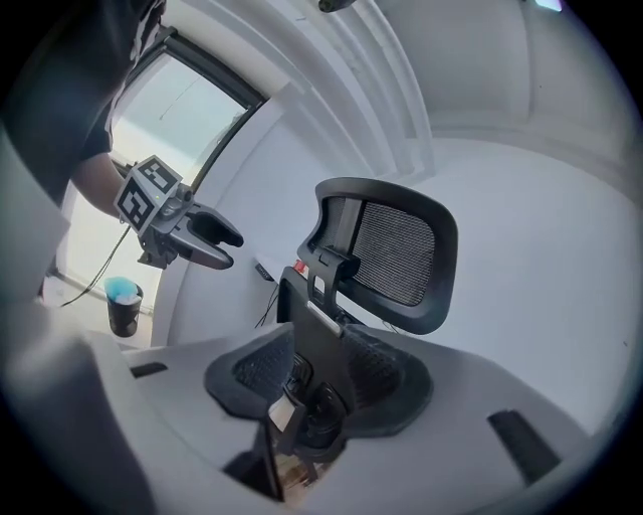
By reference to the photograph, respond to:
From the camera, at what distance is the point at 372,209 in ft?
0.698

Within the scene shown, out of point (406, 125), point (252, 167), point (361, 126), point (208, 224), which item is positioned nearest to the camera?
point (208, 224)

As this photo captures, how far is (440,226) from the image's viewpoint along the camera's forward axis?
159mm

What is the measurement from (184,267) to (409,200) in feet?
2.884

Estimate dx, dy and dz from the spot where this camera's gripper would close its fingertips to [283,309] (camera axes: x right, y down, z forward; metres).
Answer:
(-0.127, 0.140, 0.398)

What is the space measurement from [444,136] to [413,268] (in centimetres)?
164.0

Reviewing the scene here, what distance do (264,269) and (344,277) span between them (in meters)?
0.522

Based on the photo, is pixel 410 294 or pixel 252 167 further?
pixel 252 167

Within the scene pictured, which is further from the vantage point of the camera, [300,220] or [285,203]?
[300,220]

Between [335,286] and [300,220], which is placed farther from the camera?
[300,220]

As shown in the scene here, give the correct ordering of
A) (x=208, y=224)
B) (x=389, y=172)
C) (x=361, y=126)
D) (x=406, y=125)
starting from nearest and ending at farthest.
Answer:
(x=208, y=224) < (x=406, y=125) < (x=361, y=126) < (x=389, y=172)

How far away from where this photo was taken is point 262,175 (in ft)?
2.324

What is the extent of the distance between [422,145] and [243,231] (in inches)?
48.59

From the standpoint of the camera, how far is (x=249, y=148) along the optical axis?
1.917ft

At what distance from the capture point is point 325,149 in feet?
2.913

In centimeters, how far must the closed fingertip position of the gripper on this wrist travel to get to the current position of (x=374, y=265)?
15.2

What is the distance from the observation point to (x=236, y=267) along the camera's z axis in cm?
77.5

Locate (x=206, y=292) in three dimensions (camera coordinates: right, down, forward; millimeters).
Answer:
(-633, 208, 698)

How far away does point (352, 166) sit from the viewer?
1086 mm

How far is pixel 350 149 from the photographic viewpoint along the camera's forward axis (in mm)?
1016

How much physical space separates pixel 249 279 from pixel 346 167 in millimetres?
1036

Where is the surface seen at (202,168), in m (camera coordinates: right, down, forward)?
(-0.714, -0.511, 0.692)

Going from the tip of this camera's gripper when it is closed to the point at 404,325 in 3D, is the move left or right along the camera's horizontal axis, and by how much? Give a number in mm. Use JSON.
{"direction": "right", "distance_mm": 123}

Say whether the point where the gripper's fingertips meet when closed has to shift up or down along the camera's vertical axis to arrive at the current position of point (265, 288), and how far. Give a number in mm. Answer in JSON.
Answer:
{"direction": "down", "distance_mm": 170}

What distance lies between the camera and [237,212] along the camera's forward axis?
689 millimetres

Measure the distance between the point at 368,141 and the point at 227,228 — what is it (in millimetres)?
1235

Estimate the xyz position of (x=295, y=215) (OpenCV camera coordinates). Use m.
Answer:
(-0.165, -0.240, 0.923)
